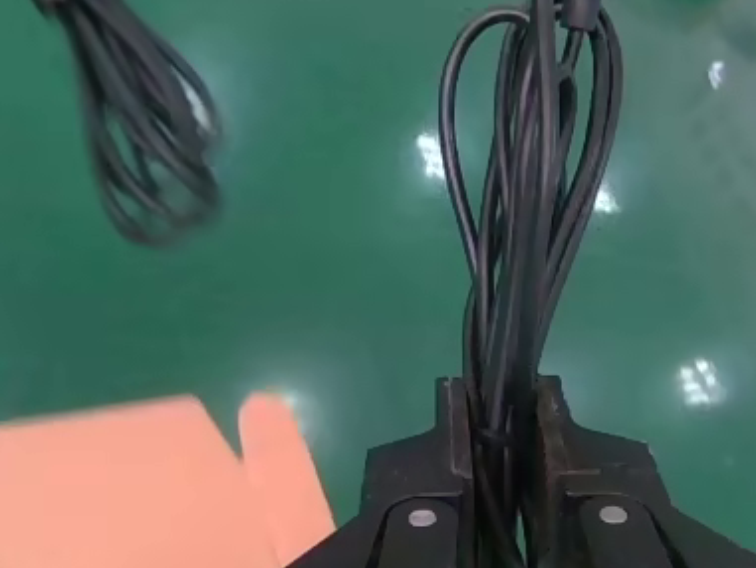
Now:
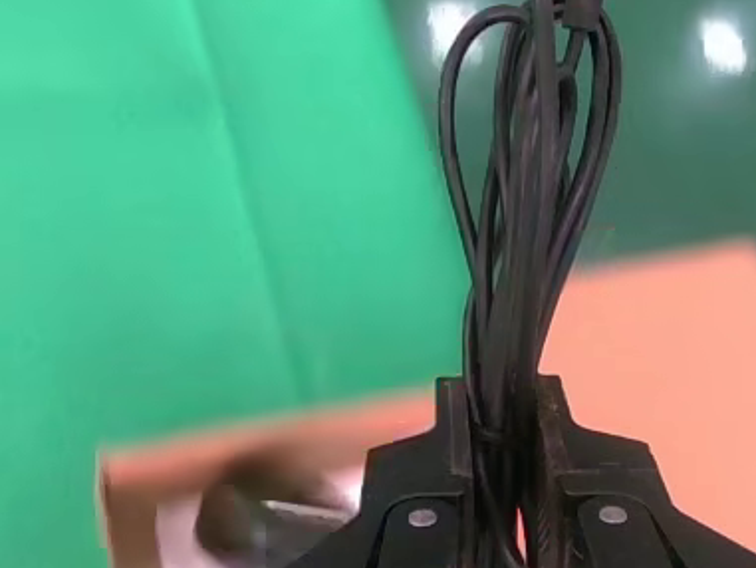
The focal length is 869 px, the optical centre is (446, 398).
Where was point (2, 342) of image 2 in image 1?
out of view
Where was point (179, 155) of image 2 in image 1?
out of view
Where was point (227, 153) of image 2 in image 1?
out of view
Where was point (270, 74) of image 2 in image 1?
out of view
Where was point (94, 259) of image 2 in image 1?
out of view
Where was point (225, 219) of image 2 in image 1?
out of view
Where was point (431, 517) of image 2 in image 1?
on the gripper
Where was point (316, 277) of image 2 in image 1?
out of view
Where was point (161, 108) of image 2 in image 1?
out of view
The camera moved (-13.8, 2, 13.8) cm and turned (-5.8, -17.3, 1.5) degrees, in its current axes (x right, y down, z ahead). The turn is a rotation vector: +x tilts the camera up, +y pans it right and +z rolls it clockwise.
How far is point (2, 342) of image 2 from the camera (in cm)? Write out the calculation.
Match in image 1: out of view, so can't triangulate
Depth ≈ 34.4 cm
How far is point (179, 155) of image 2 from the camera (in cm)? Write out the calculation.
Match in image 1: out of view, so can't triangulate
Depth ≈ 40.0 cm
